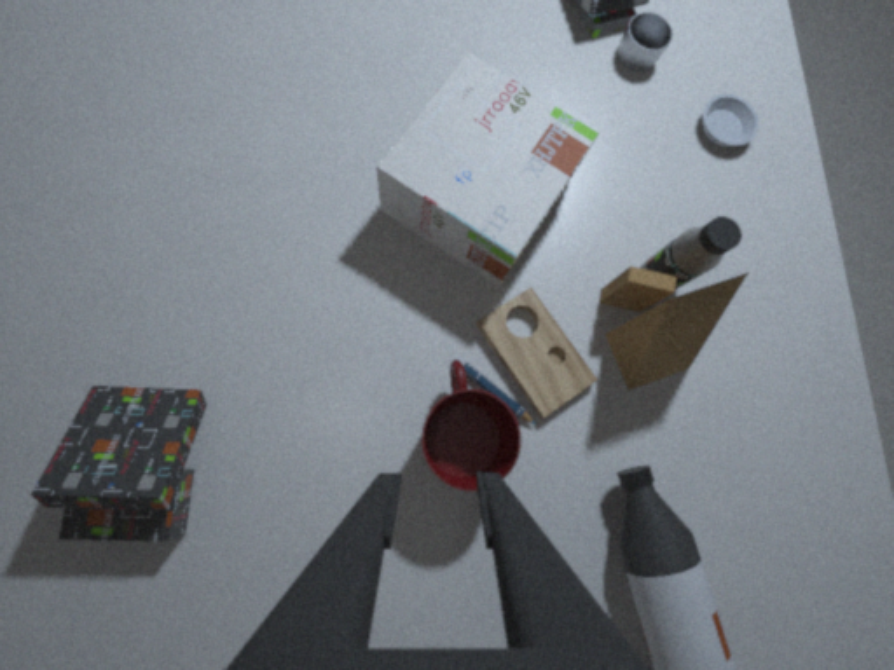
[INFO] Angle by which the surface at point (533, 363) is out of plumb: 90°
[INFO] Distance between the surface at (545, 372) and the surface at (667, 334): 5 in
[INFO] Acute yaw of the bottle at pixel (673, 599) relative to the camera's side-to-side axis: 76°
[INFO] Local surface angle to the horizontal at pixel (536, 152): 0°
